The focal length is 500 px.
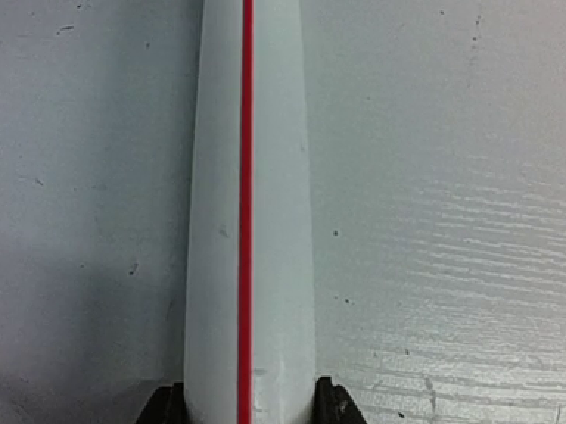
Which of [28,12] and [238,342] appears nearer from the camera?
[238,342]

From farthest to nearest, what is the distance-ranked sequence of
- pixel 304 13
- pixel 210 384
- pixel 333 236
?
pixel 304 13
pixel 333 236
pixel 210 384

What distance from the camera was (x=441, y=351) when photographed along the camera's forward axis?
4.33 inches

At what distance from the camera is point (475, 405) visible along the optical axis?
10.6 cm

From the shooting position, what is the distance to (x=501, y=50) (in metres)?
0.137

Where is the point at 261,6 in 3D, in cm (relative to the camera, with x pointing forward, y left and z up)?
(12.9, 0.6, 5.6)

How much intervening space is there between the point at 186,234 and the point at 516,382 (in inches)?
3.43

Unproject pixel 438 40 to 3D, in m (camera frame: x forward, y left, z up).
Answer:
(0.138, -0.047, 0.050)

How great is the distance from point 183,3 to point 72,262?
85 mm

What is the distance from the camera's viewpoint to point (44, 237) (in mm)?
119

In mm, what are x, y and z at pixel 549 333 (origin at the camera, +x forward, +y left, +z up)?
(110, -65, -31)

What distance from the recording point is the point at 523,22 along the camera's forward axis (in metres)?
0.141

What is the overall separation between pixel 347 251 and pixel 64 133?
8.2 centimetres

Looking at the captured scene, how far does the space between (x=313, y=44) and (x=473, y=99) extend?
0.159 ft

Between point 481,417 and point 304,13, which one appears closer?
point 481,417

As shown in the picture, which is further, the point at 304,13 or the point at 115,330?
the point at 304,13

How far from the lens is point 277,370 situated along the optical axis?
0.096 m

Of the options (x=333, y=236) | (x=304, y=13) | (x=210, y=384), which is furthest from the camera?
(x=304, y=13)

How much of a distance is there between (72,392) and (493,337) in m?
0.099

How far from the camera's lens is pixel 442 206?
12.1 centimetres

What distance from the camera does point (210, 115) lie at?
12.2 centimetres

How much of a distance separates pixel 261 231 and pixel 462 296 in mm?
50

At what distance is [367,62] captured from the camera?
0.136 metres
